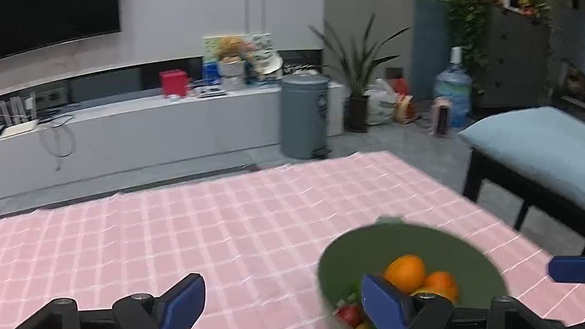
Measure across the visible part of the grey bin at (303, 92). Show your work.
True span: about 22.4 cm
Edges: (281, 116), (327, 117)
Span in pixels = sqrt((327 - 281)^2 + (117 - 116)^2) = 46 px
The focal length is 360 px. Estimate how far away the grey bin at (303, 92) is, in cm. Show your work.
Distance = focal length * true span / span in pixels = 360 * 22.4 / 46 = 175.3 cm
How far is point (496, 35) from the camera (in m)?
2.142
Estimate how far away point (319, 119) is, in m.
1.696
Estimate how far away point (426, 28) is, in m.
2.228
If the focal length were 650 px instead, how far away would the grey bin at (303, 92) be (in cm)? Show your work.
Distance = focal length * true span / span in pixels = 650 * 22.4 / 46 = 316.5 cm
